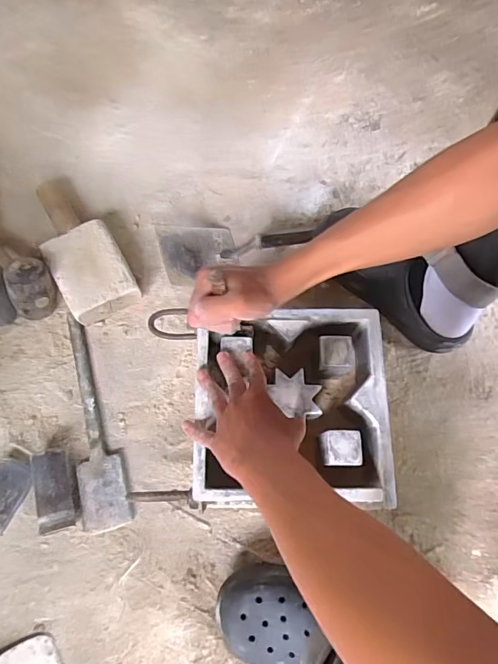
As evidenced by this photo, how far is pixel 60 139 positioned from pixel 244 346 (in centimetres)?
54.2

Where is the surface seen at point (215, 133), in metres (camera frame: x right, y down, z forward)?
(-0.059, -0.348, 0.768)

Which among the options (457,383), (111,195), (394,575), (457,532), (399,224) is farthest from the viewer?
(111,195)

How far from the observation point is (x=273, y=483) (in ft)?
1.05

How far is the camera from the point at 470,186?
358 mm

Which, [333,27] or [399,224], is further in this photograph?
[333,27]

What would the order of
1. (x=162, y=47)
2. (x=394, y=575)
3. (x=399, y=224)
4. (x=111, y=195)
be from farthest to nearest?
(x=162, y=47), (x=111, y=195), (x=399, y=224), (x=394, y=575)

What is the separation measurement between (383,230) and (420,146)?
1.598 ft

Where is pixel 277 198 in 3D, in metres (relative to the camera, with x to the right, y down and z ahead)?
(0.049, -0.226, 0.741)

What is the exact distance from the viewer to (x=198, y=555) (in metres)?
0.58

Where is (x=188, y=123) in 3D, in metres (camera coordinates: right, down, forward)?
(-0.106, -0.367, 0.770)

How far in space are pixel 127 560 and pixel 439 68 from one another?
1.00 metres

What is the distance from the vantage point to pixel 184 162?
75.7cm

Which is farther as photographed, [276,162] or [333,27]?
[333,27]

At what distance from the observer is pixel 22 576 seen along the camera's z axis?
0.58 m

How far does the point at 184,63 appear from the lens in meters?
0.81

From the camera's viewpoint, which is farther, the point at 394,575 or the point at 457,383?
the point at 457,383

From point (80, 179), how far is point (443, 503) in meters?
0.77

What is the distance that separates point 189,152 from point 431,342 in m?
0.51

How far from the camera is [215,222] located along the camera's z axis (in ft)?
2.38

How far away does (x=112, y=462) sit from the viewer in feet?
2.00

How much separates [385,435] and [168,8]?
0.91 metres

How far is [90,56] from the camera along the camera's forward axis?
0.82 metres
